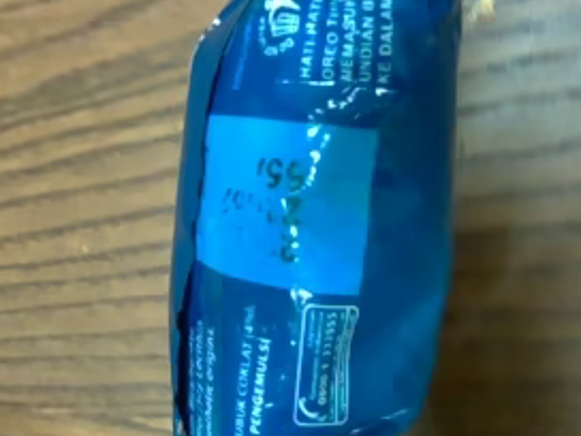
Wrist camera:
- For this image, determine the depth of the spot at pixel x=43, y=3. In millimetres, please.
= 203
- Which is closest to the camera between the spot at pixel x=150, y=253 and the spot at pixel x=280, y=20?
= spot at pixel x=280, y=20
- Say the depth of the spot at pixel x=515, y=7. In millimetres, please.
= 169
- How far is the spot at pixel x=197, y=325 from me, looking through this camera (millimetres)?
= 81
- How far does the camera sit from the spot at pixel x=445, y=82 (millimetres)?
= 80
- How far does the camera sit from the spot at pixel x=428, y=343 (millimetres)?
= 81
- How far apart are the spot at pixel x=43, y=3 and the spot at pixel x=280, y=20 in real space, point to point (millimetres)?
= 152
